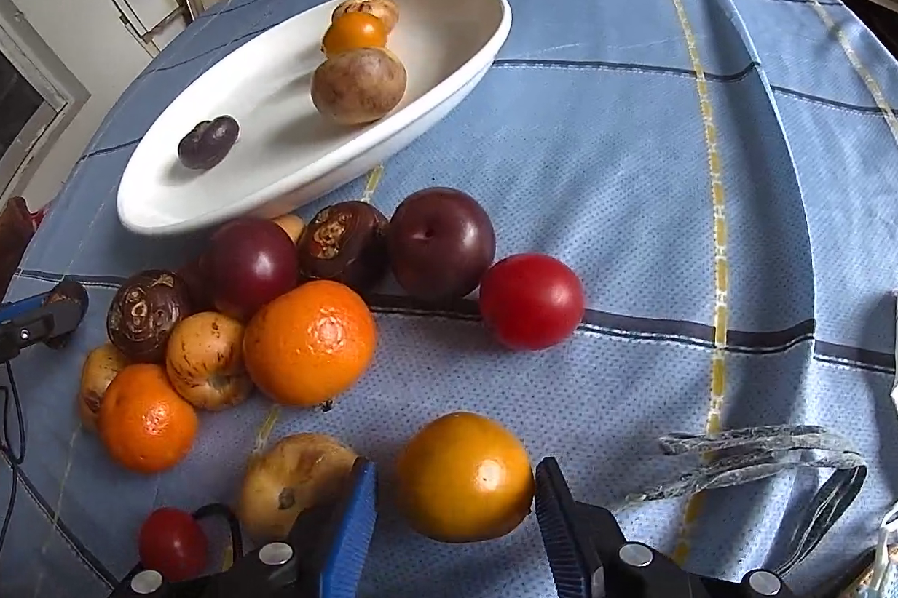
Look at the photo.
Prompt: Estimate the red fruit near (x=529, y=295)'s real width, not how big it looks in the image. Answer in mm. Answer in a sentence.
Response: The physical width of the red fruit near (x=529, y=295) comes out to 32 mm.

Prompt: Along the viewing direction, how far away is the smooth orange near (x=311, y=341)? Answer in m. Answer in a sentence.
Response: The smooth orange near (x=311, y=341) sits 0.132 m from the camera.

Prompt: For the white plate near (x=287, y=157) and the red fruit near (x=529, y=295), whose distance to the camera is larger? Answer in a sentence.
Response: Of the white plate near (x=287, y=157) and the red fruit near (x=529, y=295), the more remote from the camera is the white plate.

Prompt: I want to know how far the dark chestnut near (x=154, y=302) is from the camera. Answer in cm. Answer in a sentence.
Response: The distance from the camera to the dark chestnut near (x=154, y=302) is 15.2 cm.

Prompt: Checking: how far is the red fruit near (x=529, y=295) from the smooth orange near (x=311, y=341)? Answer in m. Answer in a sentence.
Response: The distance from the red fruit near (x=529, y=295) to the smooth orange near (x=311, y=341) is 0.067 m.

